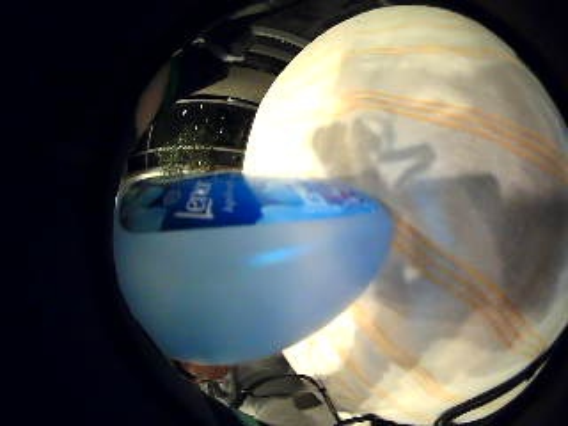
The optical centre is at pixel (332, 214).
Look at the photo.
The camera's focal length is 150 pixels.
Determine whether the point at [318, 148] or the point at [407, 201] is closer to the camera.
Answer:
the point at [407, 201]
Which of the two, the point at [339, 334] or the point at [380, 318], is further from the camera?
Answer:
the point at [339, 334]
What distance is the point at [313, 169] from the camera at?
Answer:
13.3 centimeters
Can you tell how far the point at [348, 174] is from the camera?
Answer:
10.0 centimeters
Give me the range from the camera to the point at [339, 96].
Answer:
10.6 centimeters
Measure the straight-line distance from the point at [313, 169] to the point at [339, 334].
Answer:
15.8 centimeters
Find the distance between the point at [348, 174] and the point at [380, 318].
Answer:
10.1 centimeters
